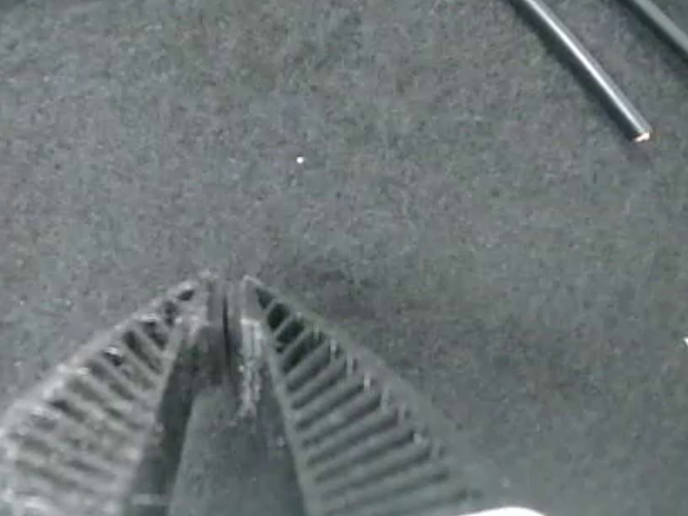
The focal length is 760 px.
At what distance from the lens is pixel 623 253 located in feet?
0.459

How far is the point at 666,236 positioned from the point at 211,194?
0.263ft

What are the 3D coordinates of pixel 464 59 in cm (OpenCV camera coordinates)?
(2.2, -3.6, 13.7)

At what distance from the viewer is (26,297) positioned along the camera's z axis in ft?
0.424

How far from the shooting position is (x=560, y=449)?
5.44 inches

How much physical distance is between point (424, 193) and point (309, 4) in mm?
40

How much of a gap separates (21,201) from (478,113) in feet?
0.270

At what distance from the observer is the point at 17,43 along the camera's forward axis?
13.0 centimetres

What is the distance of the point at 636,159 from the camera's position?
0.460ft

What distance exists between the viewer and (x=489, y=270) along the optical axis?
137mm

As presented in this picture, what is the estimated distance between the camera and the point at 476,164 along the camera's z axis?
0.137 metres

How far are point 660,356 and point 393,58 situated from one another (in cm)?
6.9

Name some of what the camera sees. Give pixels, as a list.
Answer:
- black cords [638,129]

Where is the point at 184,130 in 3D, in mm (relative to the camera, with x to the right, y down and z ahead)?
(-28, -22, 132)

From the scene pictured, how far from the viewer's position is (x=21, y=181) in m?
0.130
